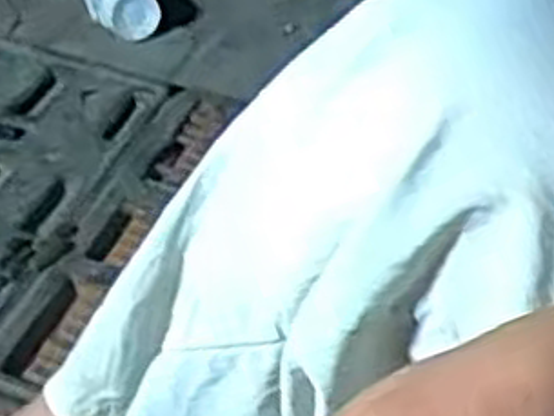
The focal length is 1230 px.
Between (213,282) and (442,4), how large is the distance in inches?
5.06

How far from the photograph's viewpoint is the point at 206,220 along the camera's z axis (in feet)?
1.461

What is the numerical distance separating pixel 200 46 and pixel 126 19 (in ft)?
0.231

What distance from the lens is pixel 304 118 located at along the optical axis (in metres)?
0.393

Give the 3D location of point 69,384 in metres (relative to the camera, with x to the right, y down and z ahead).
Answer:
(-0.085, 0.073, 0.509)

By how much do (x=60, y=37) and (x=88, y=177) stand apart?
0.201 metres

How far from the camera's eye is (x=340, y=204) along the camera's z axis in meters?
0.373

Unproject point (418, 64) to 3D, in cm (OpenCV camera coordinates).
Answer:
(4.1, -4.1, 35.7)

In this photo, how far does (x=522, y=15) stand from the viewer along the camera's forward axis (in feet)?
1.201

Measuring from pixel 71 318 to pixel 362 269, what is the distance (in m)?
0.521

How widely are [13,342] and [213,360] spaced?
426mm

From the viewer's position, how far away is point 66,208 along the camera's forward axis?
93.5cm

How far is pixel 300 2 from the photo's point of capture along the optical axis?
1.183m

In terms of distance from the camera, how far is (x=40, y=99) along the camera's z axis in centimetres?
103.6

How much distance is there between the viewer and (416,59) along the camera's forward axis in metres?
0.359

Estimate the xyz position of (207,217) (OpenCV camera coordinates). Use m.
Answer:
(-0.024, 0.003, 0.443)

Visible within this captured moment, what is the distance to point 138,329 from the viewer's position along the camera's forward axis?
0.485 meters
